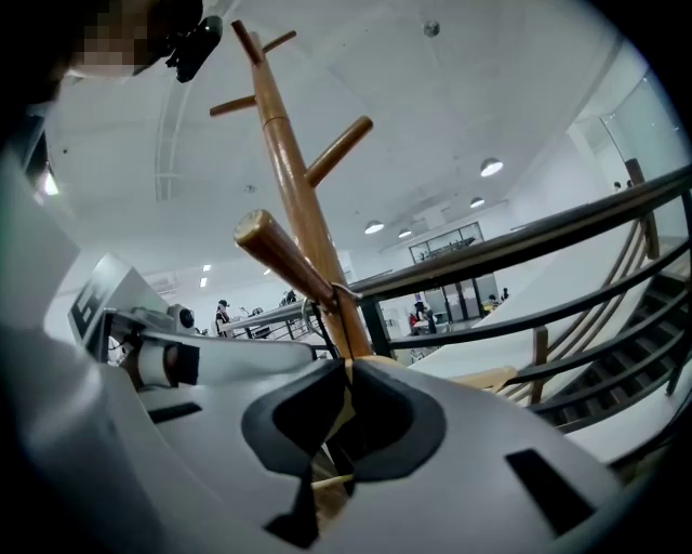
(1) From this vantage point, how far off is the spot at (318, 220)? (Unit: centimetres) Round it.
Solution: 13
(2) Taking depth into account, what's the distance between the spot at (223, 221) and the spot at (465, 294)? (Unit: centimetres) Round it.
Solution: 807
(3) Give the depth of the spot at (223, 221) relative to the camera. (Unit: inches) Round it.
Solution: 111
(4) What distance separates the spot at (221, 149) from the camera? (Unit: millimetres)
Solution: 1611
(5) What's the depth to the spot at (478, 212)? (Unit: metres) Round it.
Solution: 4.73
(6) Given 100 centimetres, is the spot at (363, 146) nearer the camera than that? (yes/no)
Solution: No
